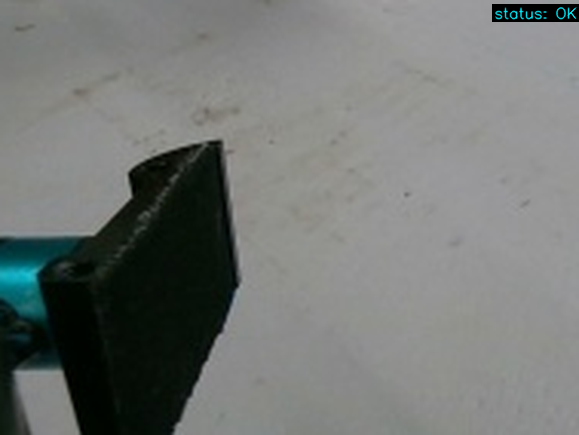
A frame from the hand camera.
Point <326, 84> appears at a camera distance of 0.32 metres.
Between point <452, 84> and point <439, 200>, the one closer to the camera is point <439, 200>.
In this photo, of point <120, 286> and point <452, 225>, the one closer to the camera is point <120, 286>.
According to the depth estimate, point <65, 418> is 0.21 metres from the camera.
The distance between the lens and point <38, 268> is 0.09 metres.
